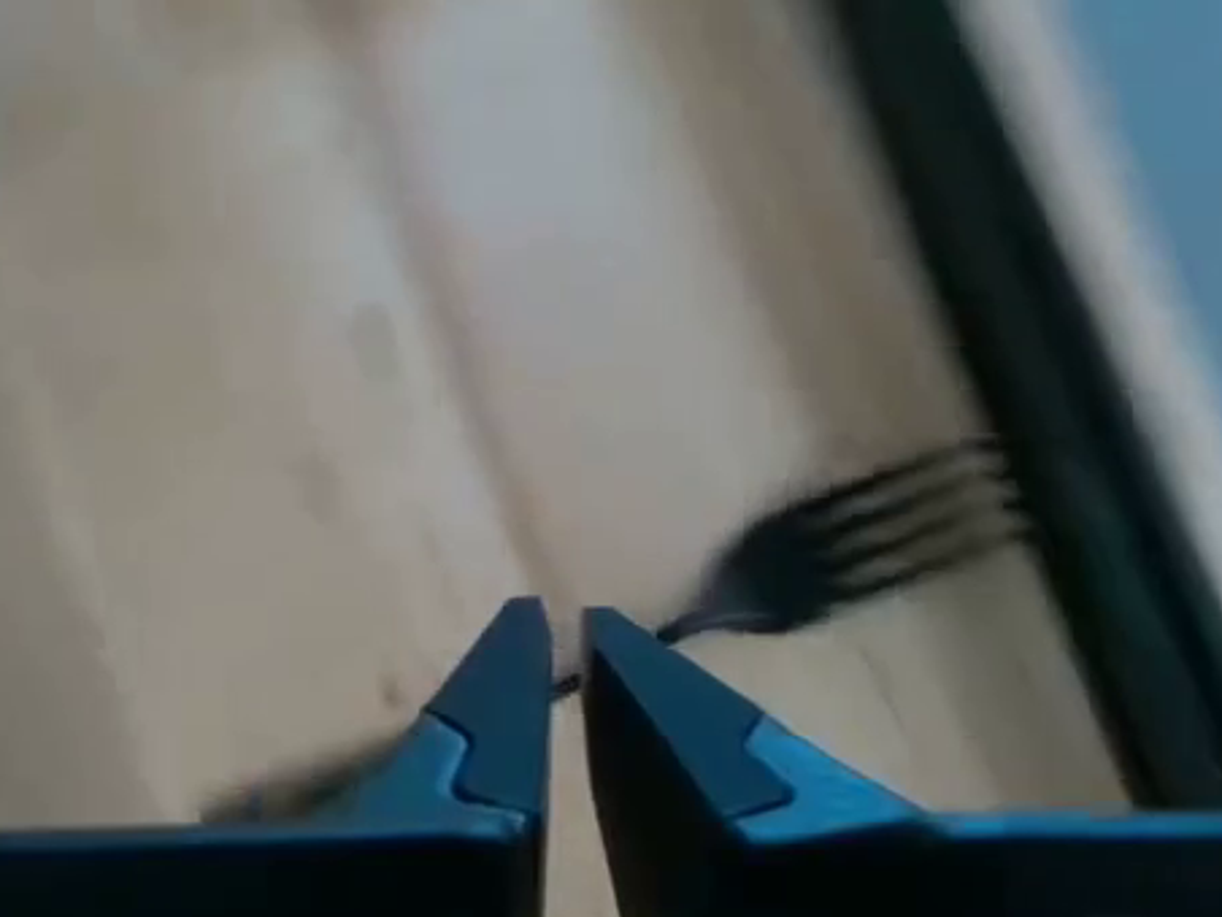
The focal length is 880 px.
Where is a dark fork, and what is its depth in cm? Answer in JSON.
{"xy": [850, 536], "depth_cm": 17.3}
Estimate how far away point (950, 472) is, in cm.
17.2
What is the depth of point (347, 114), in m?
0.180
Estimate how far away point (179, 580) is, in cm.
18.0
